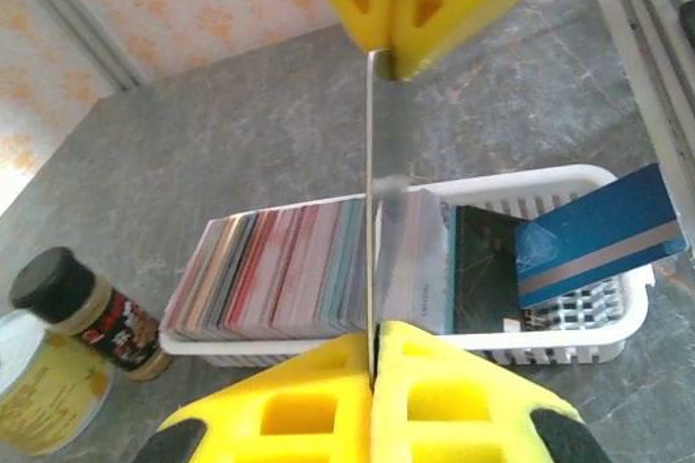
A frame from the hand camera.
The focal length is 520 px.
- How much distance separates the camera from the spice bottle?
1. 25.0 inches 2. 5.5 inches 3. 11.7 inches
- 3
- How much does the spice bottle measure along its longest side?
1. 2.2 inches 2. 4.3 inches
- 2
